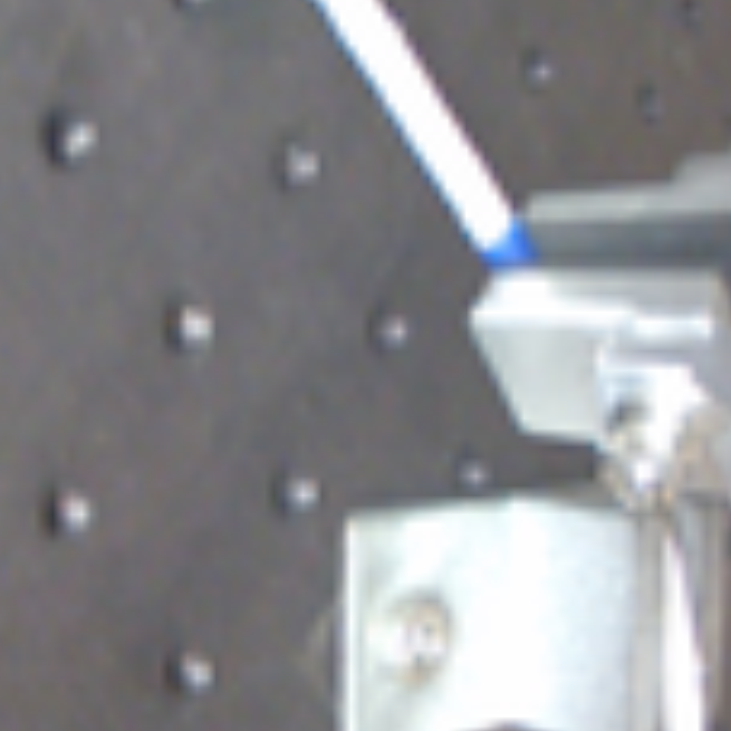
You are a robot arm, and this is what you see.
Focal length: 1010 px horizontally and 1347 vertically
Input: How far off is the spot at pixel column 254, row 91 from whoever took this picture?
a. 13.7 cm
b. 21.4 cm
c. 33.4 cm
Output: a. 13.7 cm
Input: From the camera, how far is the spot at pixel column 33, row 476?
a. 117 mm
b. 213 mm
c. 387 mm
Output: a. 117 mm
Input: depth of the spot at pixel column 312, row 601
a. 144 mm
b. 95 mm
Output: a. 144 mm
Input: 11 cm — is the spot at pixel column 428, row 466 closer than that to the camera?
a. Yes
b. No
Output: b. No
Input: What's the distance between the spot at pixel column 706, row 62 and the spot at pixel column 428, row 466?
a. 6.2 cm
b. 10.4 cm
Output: b. 10.4 cm
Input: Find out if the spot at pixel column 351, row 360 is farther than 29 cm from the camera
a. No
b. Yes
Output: a. No
